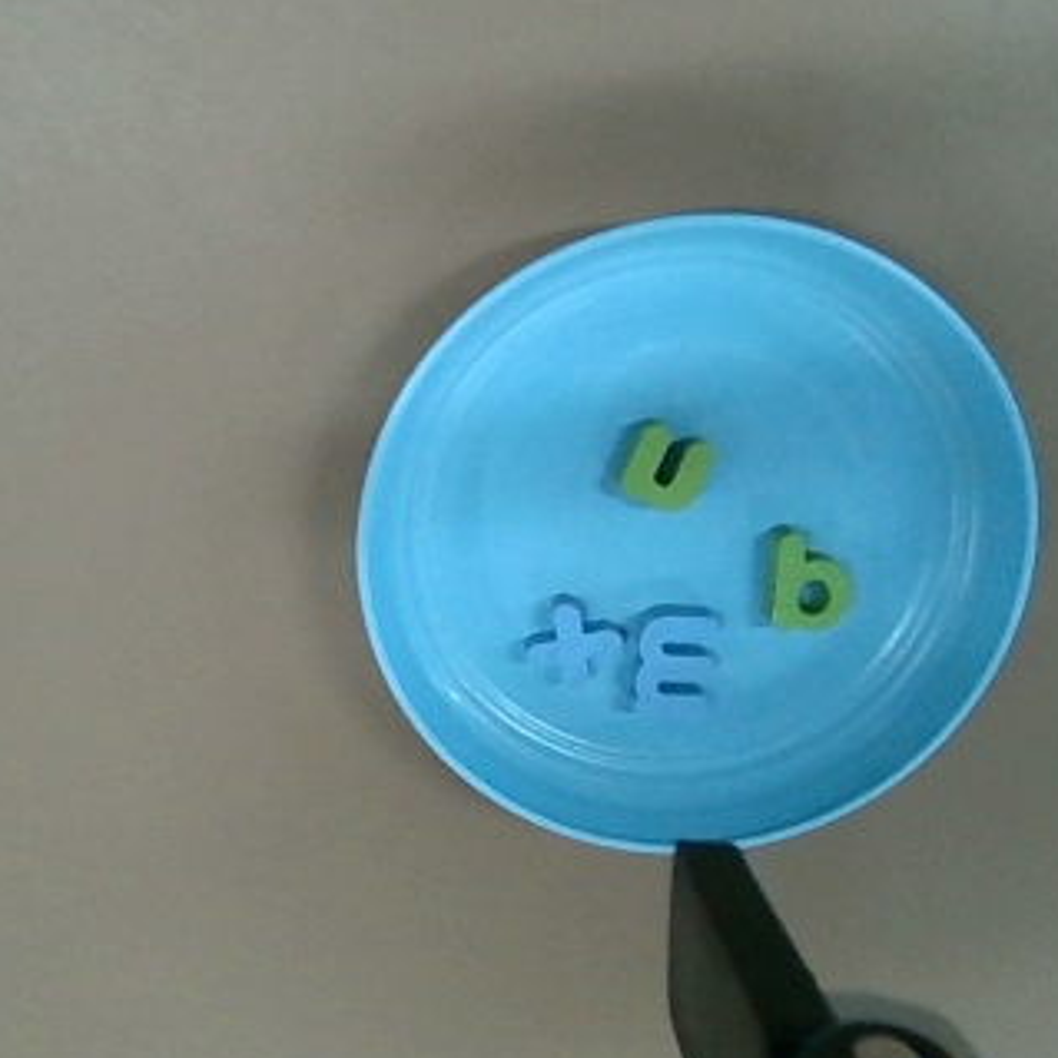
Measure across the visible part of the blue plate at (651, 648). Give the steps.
Real size ≈ 19.7 cm
Edges: (359, 532), (1036, 532)
Apparent size = 1036 - 359 = 677 px
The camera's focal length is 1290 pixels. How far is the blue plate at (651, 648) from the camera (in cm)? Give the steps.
Distance = focal length * real size / apparent size = 1290 * 19.7 / 677 = 37.5 cm
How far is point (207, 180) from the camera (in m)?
0.378
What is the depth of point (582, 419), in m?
0.391
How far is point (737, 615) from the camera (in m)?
0.405
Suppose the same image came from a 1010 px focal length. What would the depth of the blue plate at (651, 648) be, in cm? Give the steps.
Distance = focal length * real size / apparent size = 1010 * 19.7 / 677 = 29.4 cm
